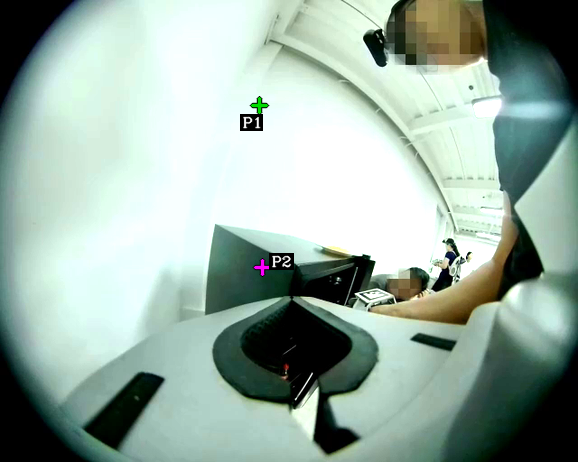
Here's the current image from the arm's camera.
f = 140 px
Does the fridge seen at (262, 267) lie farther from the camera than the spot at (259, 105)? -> no
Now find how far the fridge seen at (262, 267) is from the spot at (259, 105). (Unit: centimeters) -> 107.8 cm
